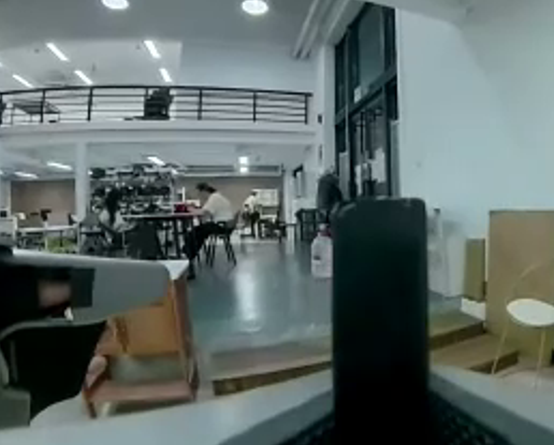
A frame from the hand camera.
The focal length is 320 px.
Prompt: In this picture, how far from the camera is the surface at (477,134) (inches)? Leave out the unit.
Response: 82.8

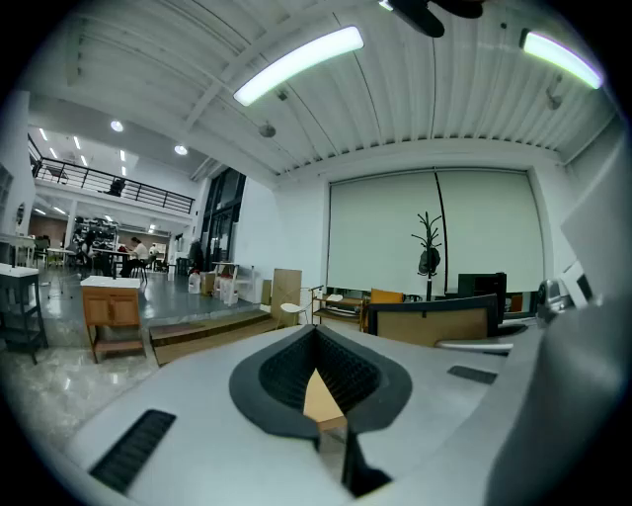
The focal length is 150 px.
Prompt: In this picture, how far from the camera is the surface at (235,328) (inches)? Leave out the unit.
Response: 73.9

